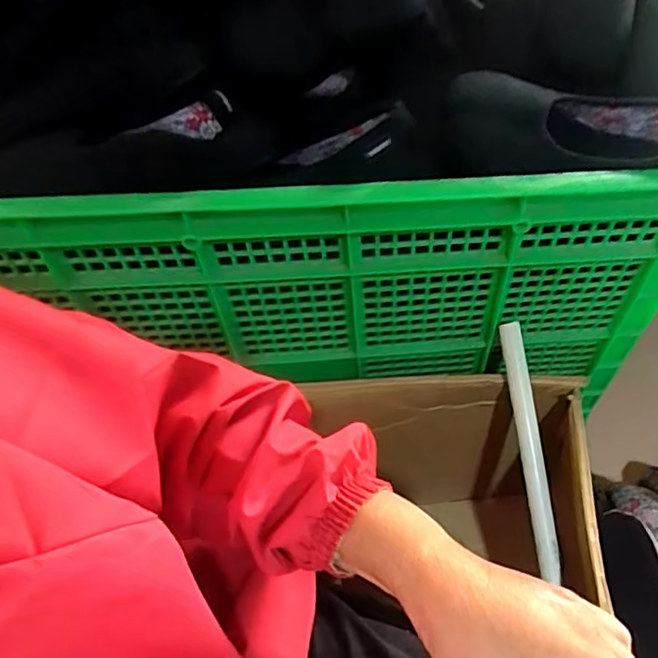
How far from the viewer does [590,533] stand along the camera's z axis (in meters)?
0.548

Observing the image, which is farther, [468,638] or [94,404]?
[94,404]

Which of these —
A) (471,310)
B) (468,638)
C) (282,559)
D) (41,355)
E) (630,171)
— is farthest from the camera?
(471,310)

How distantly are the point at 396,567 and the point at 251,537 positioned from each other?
0.269 feet

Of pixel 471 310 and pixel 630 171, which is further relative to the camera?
pixel 471 310

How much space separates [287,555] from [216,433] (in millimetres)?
83

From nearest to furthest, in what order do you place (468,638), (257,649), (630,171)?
(468,638) → (257,649) → (630,171)

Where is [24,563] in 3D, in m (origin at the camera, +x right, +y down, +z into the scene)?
(-0.111, 0.087, 0.215)

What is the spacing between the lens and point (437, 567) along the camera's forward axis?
11.28 inches

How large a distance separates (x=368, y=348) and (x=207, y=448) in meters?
0.368

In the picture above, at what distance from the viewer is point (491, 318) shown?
0.661 meters

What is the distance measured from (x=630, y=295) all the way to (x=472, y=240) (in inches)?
8.31

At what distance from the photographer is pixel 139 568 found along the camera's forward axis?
0.817ft

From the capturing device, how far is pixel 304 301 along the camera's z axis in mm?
635

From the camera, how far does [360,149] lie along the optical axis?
53.0 centimetres

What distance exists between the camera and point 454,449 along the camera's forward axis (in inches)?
30.62

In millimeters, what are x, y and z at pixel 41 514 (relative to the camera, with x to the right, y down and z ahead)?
(-109, 72, 225)

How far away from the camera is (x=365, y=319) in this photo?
0.655m

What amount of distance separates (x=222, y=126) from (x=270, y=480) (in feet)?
1.287

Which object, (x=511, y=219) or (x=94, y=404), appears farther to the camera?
(x=511, y=219)

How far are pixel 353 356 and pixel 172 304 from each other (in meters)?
0.211

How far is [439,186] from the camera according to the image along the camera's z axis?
50.9cm

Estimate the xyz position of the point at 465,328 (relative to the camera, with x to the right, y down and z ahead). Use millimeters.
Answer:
(160, 1, 673)
